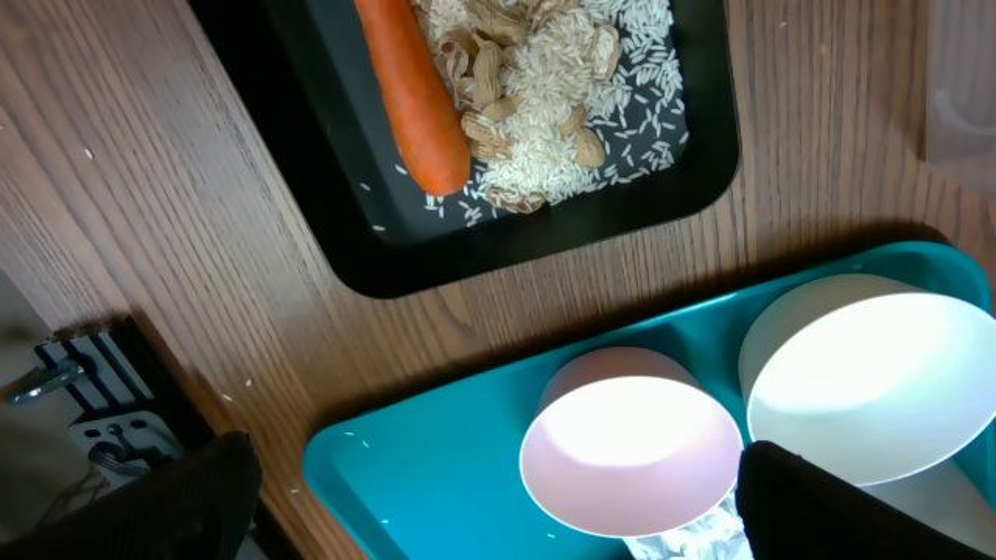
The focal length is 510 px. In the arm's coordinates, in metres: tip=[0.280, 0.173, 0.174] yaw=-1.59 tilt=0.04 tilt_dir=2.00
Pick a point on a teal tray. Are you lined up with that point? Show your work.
Teal tray: at (413, 465)
Going straight down, the gripper lands at: (510, 189)
Offset right in the image ≈ -0.062 m
Offset up in the image ≈ -0.200 m
Image right, in the arm's axes = (cos(yaw), sin(yaw)) = (cos(-1.59), sin(-1.59)) = (-0.019, -1.000)
Image up, in the arm's axes = (-sin(yaw), cos(yaw)) = (1.000, -0.019)
Move = offset right × image right + offset up × image up = -0.062 × (-0.019, -1.000) + (-0.200) × (1.000, -0.019) = (-0.199, 0.066) m
Target = tip + move = (0.280, 0.173) + (-0.199, 0.066) = (0.081, 0.239) m
Length of the move = √((-0.199)² + 0.066²) = 0.210 m
Lined up (within 0.02 m)? 0.210 ≥ 0.02, so no
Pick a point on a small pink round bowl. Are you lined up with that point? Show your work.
Small pink round bowl: at (631, 444)
Going straight down, the gripper lands at: (510, 189)
Offset right in the image ≈ 0.081 m
Offset up in the image ≈ -0.165 m
Image right, in the arm's axes = (cos(yaw), sin(yaw)) = (cos(-1.59), sin(-1.59)) = (-0.019, -1.000)
Image up, in the arm's axes = (-sin(yaw), cos(yaw)) = (1.000, -0.019)
Move = offset right × image right + offset up × image up = 0.081 × (-0.019, -1.000) + (-0.165) × (1.000, -0.019) = (-0.167, -0.078) m
Target = tip + move = (0.280, 0.173) + (-0.167, -0.078) = (0.113, 0.095) m
Length of the move = √((-0.167)² + (-0.078)²) = 0.184 m
Lined up (within 0.02 m)? 0.184 ≥ 0.02, so no
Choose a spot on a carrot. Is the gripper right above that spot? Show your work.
Carrot: at (424, 117)
Going straight down, the gripper lands at: (510, 189)
Offset right in the image ≈ -0.037 m
Offset up in the image ≈ 0.037 m
Image right, in the arm's axes = (cos(yaw), sin(yaw)) = (cos(-1.59), sin(-1.59)) = (-0.019, -1.000)
Image up, in the arm's axes = (-sin(yaw), cos(yaw)) = (1.000, -0.019)
Move = offset right × image right + offset up × image up = -0.037 × (-0.019, -1.000) + 0.037 × (1.000, -0.019) = (0.038, 0.036) m
Target = tip + move = (0.280, 0.173) + (0.038, 0.036) = (0.318, 0.209) m
Length of the move = √(0.038² + 0.036²) = 0.052 m
Lined up (within 0.02 m)? 0.052 ≥ 0.02, so no
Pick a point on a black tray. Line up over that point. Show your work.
Black tray: at (288, 44)
Going straight down, the gripper lands at: (510, 189)
Offset right in the image ≈ -0.101 m
Offset up in the image ≈ 0.064 m
Image right, in the arm's axes = (cos(yaw), sin(yaw)) = (cos(-1.59), sin(-1.59)) = (-0.019, -1.000)
Image up, in the arm's axes = (-sin(yaw), cos(yaw)) = (1.000, -0.019)
Move = offset right × image right + offset up × image up = -0.101 × (-0.019, -1.000) + 0.064 × (1.000, -0.019) = (0.066, 0.100) m
Target = tip + move = (0.280, 0.173) + (0.066, 0.100) = (0.346, 0.273) m
Length of the move = √(0.066² + 0.100²) = 0.120 m
Lined up already (within 0.02 m)? 0.120 ≥ 0.02, so no
